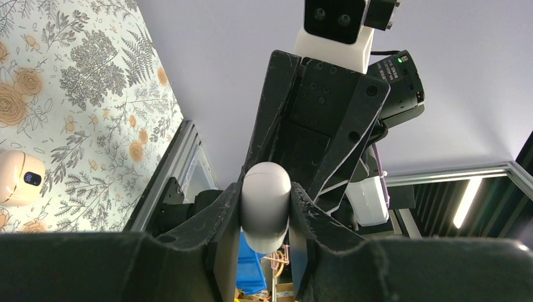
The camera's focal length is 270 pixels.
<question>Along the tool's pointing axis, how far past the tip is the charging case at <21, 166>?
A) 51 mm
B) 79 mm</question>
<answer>B) 79 mm</answer>
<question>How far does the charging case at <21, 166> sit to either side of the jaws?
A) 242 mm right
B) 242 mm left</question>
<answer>B) 242 mm left</answer>
